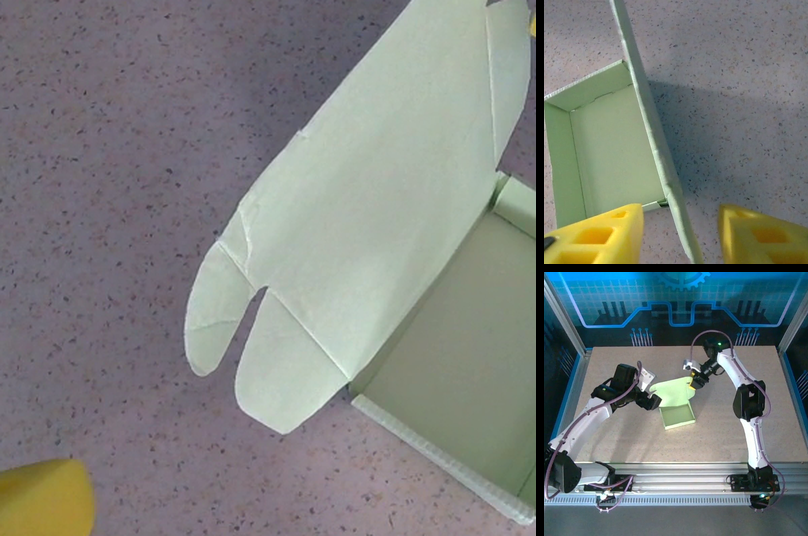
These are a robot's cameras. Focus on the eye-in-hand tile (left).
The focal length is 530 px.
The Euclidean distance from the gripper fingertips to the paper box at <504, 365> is 22 centimetres.
